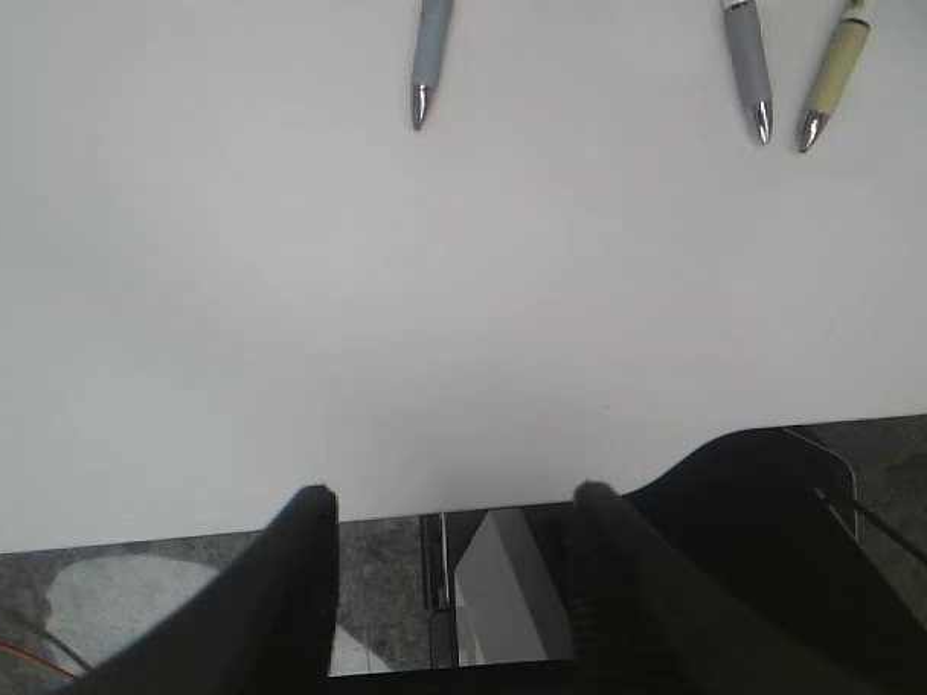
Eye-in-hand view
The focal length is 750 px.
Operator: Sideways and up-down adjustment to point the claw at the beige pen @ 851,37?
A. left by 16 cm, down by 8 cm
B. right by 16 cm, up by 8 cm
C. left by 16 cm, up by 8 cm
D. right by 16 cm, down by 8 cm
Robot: B
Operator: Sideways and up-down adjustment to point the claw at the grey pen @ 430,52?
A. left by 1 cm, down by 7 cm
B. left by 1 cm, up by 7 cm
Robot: B
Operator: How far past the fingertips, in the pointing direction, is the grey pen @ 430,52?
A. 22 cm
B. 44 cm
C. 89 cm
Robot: A
